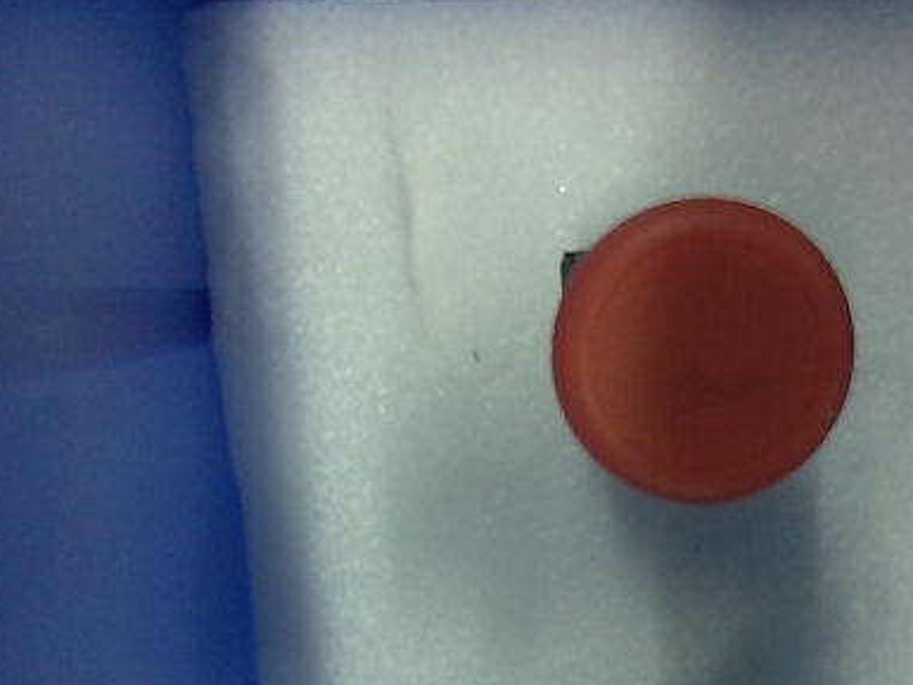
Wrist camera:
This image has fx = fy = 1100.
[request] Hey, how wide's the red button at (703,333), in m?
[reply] Approx. 0.04 meters
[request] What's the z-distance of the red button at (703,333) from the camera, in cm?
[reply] Approx. 14 centimeters
